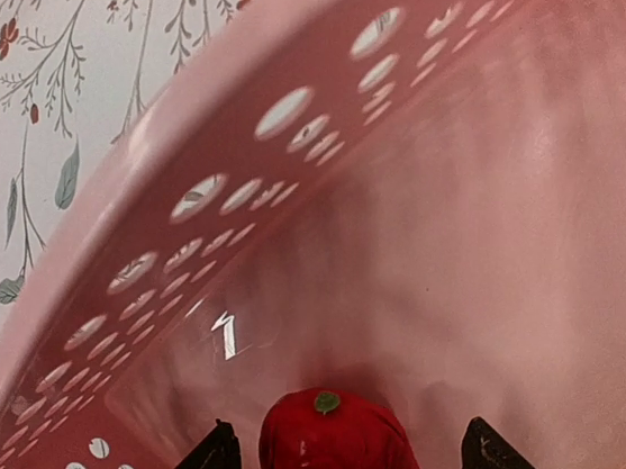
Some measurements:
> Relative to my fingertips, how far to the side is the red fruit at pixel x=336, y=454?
3 millimetres left
